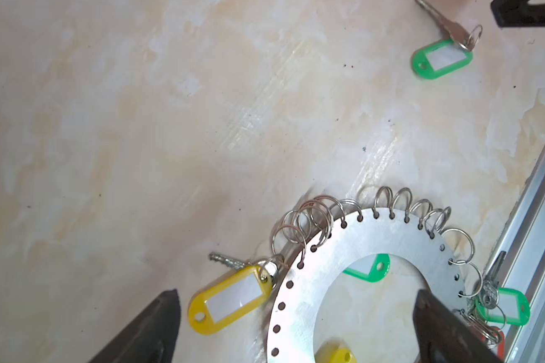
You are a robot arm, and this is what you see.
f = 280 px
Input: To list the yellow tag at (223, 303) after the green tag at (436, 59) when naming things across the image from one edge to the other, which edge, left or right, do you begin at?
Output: Right
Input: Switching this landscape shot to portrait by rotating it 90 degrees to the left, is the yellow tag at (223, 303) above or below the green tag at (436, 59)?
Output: Below
